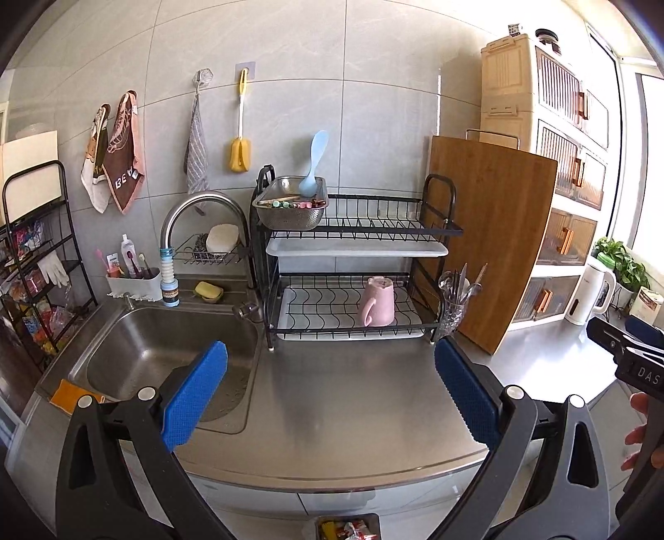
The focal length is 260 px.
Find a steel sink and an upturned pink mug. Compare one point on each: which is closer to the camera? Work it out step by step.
Steel sink: pixel (166, 349), depth ~ 74.7 cm
Upturned pink mug: pixel (377, 300), depth ~ 58.1 cm
Depths: 58.1 < 74.7
Closer to the camera: upturned pink mug
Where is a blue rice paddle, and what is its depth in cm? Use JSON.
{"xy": [313, 162], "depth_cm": 57.5}
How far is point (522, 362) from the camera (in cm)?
51.1
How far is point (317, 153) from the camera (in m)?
0.572
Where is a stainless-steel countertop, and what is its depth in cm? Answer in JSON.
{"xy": [352, 399], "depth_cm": 46.0}
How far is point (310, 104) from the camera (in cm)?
55.1
